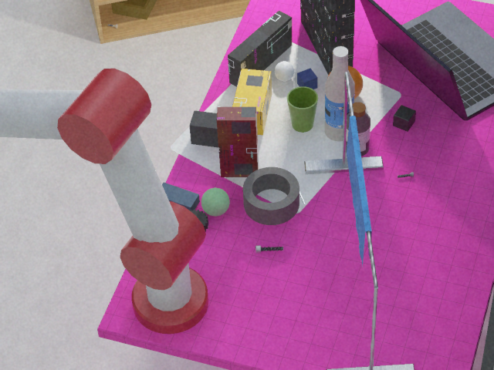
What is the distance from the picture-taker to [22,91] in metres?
2.41

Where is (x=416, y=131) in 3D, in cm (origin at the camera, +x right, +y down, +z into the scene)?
(35.5, -11.2, 292.8)

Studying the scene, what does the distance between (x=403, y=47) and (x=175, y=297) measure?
2.530 ft

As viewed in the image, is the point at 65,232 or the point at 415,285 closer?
the point at 415,285

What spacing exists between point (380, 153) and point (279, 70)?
299mm

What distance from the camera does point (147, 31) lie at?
4038 millimetres

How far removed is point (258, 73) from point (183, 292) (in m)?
0.59

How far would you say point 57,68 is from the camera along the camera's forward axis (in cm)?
396.5

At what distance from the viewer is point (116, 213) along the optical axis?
3.61m

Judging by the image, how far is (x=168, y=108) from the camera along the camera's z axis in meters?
3.85

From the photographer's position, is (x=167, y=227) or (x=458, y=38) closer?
(x=167, y=227)

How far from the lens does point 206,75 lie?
3926mm

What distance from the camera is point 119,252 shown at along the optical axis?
3528 mm

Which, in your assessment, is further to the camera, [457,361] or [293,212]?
[293,212]

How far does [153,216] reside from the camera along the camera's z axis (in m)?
2.43

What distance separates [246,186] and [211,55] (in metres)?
1.26

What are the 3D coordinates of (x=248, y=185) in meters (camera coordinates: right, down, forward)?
(0.004, 0.001, 2.784)

